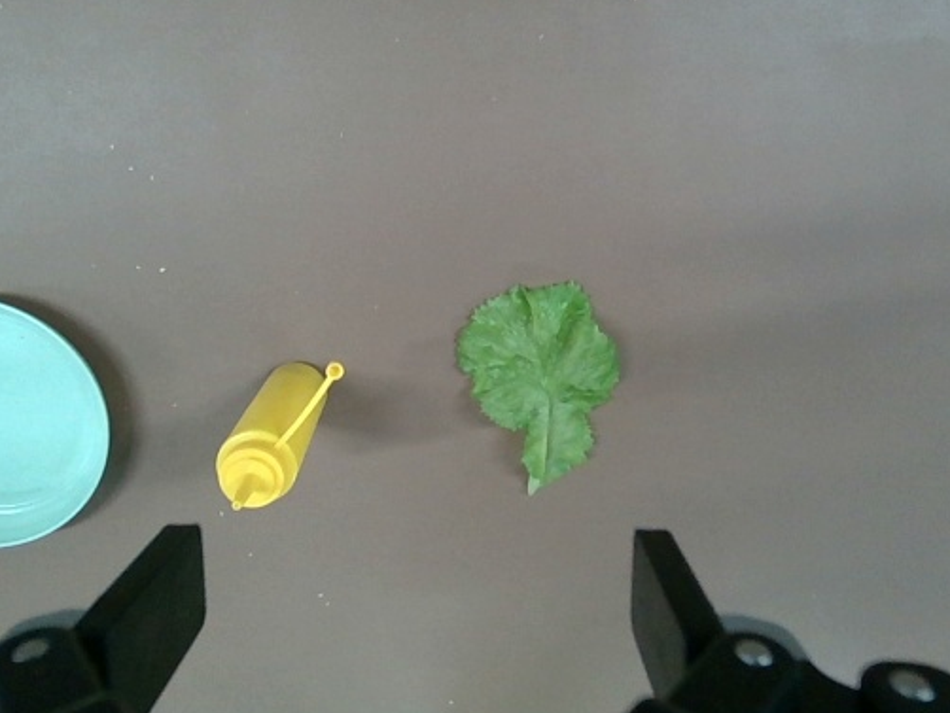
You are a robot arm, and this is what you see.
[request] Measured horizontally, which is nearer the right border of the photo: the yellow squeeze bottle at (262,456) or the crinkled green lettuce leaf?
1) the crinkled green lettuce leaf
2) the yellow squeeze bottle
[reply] 1
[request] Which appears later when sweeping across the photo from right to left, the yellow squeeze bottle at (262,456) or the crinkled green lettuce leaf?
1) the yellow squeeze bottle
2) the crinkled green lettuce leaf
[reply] 1
